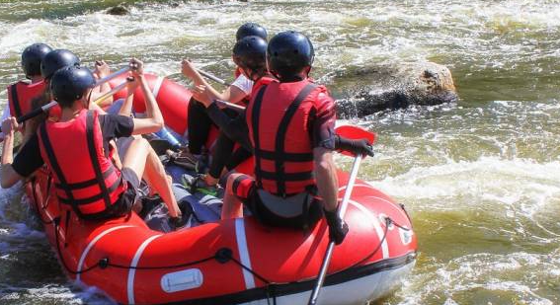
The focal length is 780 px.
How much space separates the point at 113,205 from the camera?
400 centimetres

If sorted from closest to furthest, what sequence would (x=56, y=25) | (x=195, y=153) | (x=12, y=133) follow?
(x=12, y=133) → (x=195, y=153) → (x=56, y=25)

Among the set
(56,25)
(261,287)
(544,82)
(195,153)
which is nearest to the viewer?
(261,287)

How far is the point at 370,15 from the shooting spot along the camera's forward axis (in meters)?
11.9

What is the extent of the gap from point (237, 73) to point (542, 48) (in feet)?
19.0

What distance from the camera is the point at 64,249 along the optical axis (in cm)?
412

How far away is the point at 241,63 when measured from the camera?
167 inches

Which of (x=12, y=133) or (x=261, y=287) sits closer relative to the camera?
(x=261, y=287)

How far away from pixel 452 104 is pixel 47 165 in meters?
4.40

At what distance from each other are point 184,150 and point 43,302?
1.66 metres

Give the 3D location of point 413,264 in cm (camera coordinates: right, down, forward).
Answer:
(66, 55, 391)

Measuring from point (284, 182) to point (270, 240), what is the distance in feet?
0.93

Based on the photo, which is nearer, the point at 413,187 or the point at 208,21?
the point at 413,187

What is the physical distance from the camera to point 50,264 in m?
4.44

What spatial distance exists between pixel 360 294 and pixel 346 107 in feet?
11.9

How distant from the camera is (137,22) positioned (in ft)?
38.7

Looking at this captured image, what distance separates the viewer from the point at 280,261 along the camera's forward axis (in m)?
3.49

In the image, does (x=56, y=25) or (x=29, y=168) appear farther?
(x=56, y=25)

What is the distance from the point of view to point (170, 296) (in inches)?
140

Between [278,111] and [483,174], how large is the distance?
2687mm

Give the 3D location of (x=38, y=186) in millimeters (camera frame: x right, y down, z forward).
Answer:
(-1521, 212, 4779)

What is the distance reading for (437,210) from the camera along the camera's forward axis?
5.01 metres

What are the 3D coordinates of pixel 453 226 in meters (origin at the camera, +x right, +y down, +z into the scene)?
(1.04, 0.45, 4.77)
